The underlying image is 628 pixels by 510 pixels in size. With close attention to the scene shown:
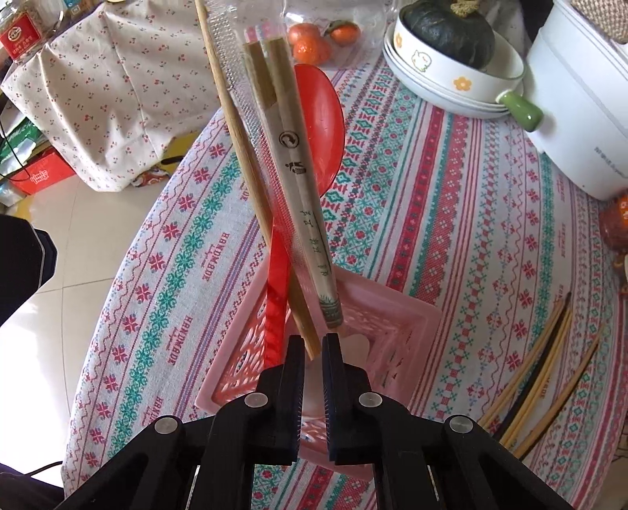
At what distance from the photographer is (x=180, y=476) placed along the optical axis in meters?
0.052

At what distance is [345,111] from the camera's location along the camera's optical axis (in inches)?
10.21

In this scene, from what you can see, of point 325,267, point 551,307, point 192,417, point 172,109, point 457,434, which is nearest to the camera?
point 457,434

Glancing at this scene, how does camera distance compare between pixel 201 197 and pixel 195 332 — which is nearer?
pixel 195 332

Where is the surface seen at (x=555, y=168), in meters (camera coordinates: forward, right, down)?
(0.253, 0.300, -0.120)

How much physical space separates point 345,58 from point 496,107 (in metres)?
0.186

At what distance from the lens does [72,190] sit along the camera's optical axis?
1.994ft

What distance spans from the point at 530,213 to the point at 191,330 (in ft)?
1.094

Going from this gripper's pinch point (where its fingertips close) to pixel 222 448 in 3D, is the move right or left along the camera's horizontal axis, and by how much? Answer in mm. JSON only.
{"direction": "left", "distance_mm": 23}

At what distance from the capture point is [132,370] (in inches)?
7.52

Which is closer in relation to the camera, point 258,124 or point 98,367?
point 258,124

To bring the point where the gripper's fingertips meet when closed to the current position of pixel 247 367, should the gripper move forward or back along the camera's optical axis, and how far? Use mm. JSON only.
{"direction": "back", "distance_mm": 22}

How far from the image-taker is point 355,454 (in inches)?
2.46

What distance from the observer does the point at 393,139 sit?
252mm

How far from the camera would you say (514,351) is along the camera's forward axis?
0.199 meters

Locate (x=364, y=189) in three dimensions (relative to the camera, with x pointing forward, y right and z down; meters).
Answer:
(0.234, 0.041, -0.062)

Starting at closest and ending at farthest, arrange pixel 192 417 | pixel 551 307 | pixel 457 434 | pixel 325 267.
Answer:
1. pixel 457 434
2. pixel 325 267
3. pixel 192 417
4. pixel 551 307

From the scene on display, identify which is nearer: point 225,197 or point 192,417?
point 192,417

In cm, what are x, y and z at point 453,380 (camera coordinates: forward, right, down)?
(19.3, 10.7, 9.0)

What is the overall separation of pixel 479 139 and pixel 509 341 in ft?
0.694

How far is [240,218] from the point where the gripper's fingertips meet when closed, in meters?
0.137

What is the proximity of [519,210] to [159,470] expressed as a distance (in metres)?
0.323

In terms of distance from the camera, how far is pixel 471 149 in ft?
0.834

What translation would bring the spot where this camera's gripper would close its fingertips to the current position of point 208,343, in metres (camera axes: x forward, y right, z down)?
(0.072, -0.081, 0.023)

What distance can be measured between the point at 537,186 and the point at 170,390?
40.8cm

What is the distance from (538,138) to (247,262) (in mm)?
350

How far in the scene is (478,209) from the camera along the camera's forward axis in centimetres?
23.3
